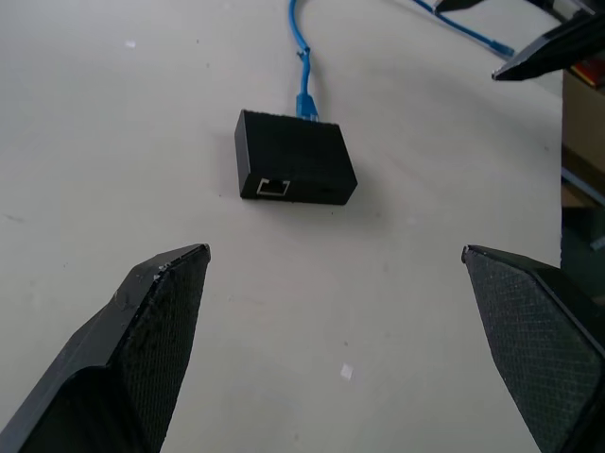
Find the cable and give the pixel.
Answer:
[305, 74]

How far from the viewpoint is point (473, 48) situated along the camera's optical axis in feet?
1.320

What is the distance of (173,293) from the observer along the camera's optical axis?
0.076 metres

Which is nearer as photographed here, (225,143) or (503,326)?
(503,326)

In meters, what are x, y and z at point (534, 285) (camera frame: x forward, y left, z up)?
(0.071, -0.045, -0.011)

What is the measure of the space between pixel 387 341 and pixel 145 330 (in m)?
0.130

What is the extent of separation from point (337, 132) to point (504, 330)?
0.516 ft

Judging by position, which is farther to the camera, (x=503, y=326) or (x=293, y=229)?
(x=293, y=229)

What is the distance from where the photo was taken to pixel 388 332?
0.568 ft

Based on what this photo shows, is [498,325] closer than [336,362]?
Yes

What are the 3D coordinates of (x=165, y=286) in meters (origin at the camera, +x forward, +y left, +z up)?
(0.073, 0.027, -0.012)

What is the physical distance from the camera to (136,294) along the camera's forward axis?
6.8 cm

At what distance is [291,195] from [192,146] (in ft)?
0.194

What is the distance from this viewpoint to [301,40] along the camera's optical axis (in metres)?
0.286

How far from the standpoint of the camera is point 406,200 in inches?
9.13

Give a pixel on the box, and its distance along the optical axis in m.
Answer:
(294,159), 0.191 m

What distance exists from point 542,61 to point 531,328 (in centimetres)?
21.3

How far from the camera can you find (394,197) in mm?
229

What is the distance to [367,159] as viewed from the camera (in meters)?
0.240
